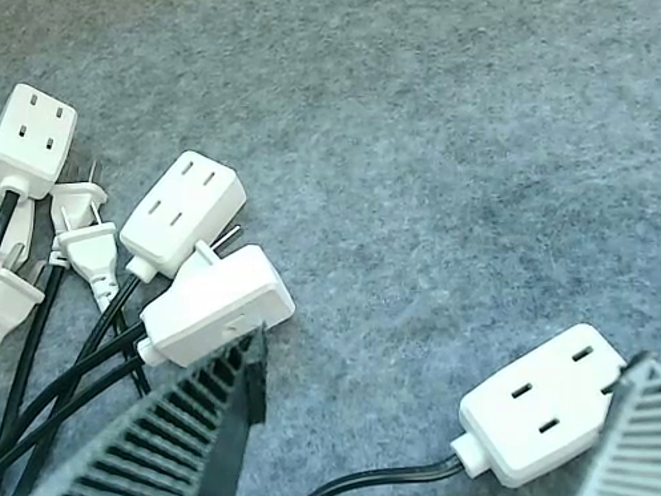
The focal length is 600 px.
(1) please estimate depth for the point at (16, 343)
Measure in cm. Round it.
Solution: Around 26 cm.
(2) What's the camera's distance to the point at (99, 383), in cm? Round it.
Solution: Around 24 cm.
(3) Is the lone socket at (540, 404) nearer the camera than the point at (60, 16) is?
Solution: Yes.
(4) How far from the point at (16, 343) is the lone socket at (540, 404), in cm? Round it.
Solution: Around 22 cm.
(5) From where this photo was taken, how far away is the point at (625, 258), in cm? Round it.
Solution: Around 24 cm.
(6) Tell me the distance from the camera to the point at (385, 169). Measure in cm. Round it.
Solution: Around 29 cm.
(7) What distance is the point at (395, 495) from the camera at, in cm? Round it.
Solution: Around 20 cm.
